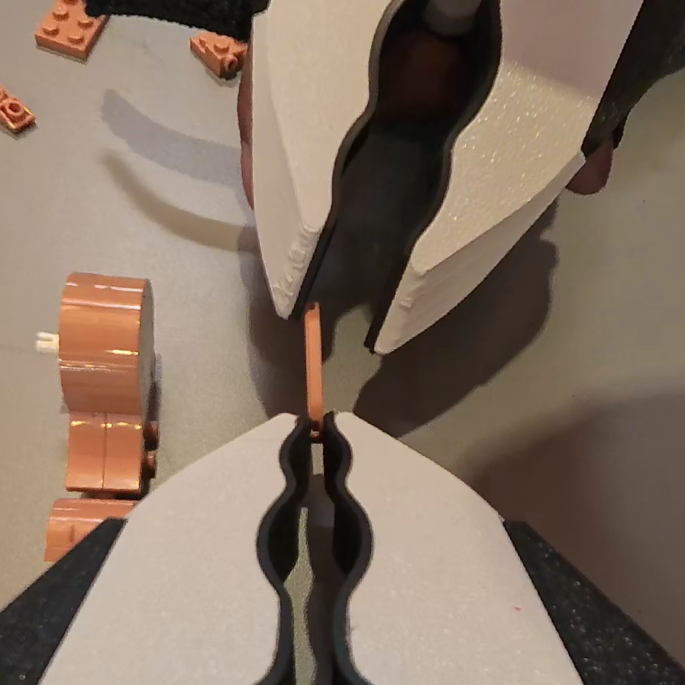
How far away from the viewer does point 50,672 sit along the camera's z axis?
0.063 m

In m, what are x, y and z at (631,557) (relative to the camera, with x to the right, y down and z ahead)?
(0.081, 0.061, 0.167)

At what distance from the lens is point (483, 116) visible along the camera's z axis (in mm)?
133

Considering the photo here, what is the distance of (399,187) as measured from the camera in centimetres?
22.1

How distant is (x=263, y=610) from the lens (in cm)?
7.3

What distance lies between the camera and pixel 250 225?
19.9 centimetres

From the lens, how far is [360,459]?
0.351 ft

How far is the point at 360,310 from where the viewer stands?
0.628 ft

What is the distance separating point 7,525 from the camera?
137mm

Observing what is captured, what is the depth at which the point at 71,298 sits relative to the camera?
0.427 ft
